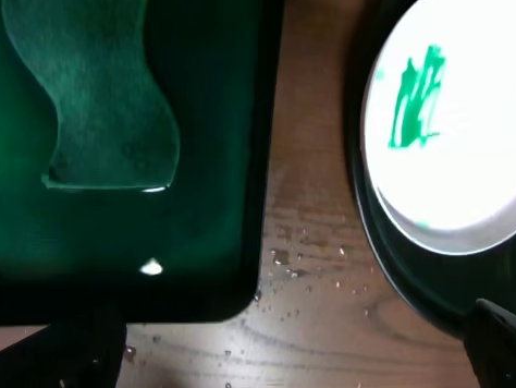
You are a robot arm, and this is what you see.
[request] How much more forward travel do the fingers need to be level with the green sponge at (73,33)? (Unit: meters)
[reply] 0.122
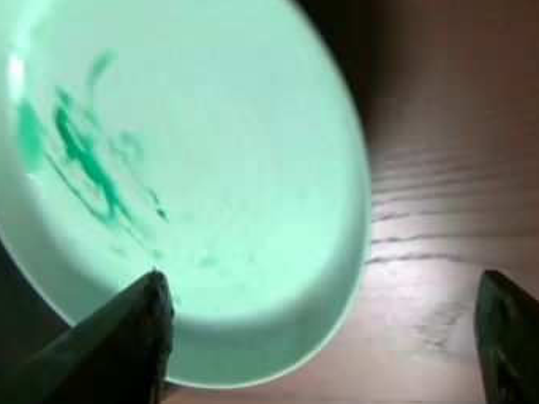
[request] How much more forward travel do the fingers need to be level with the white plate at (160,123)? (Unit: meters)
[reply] 0.121
